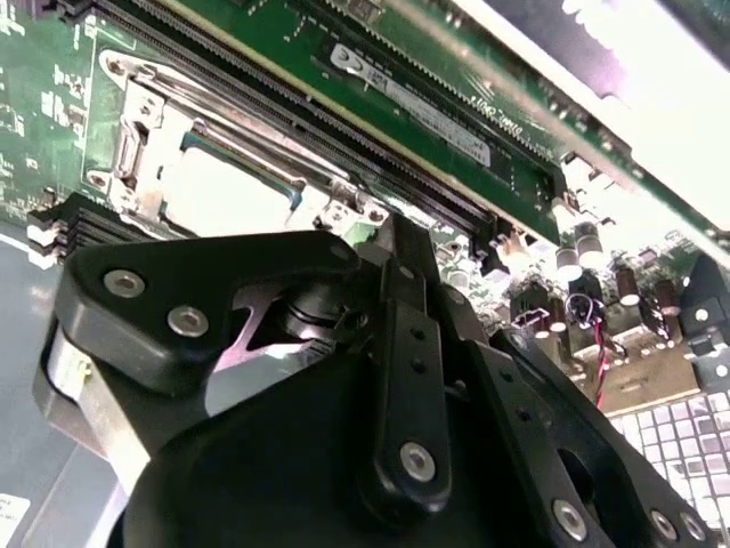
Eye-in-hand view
- Give me the depth of the spot at (637,419). Report lengths in millimetres. Number only.
= 168
- Need the farther of the spot at (140,251) and the spot at (65,185) from the camera.
= spot at (65,185)
- Tell me the distance between the camera and the spot at (617,442). Report lengths in millimetres. Number only.
= 97
- What's the depth to the spot at (489,150)? Report lengths in millimetres. Number only.
= 122
- Is it more than 300 millimetres from the camera to the spot at (509,332)? Return a boolean.
= False
